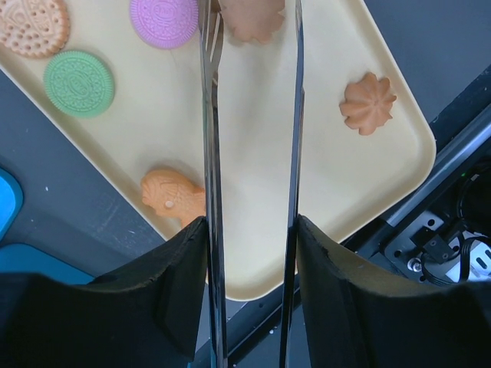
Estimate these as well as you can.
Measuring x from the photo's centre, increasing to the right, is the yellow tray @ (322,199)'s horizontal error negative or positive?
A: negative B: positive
B: positive
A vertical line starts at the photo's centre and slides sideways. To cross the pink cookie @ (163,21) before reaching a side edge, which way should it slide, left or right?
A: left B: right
A: left
